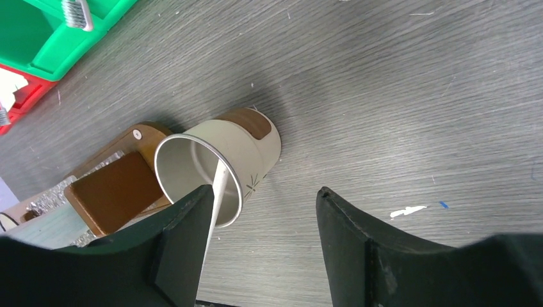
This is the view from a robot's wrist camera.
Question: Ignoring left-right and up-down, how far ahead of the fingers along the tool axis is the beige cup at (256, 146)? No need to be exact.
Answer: About 2 inches.

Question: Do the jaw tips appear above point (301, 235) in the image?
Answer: Yes.

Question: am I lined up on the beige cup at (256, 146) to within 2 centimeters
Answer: No

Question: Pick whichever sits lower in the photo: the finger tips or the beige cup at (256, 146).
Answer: The finger tips.

